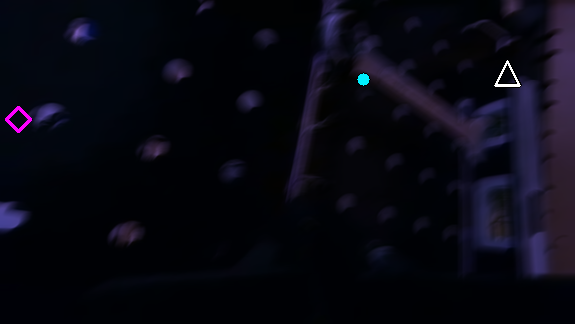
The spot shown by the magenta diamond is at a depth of 7 cm.
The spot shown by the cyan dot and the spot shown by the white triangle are 13 cm apart.
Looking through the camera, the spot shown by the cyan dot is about 15 cm away.
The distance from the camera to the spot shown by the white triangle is 21 cm.
